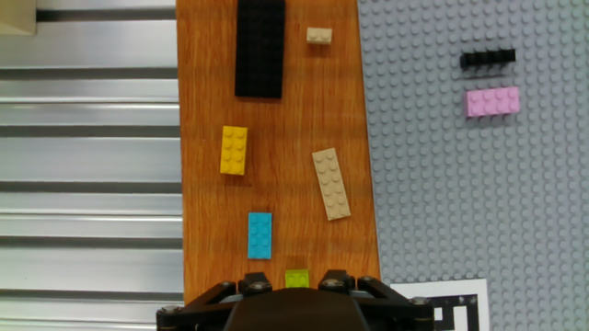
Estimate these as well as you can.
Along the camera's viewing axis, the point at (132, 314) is 0.306 metres out.
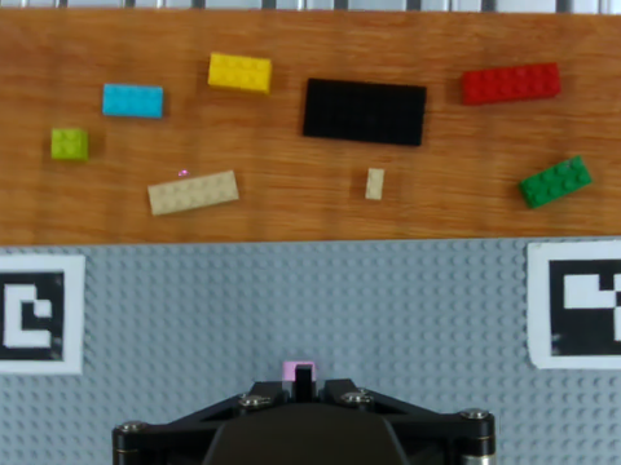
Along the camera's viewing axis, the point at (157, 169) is 0.328 metres out.
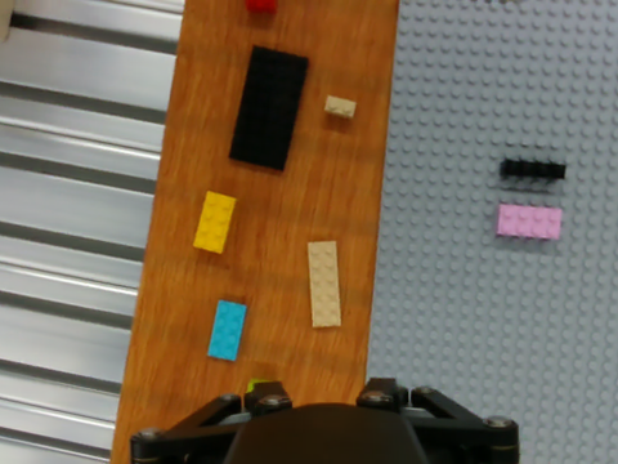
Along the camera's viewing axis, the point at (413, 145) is 0.327 metres out.
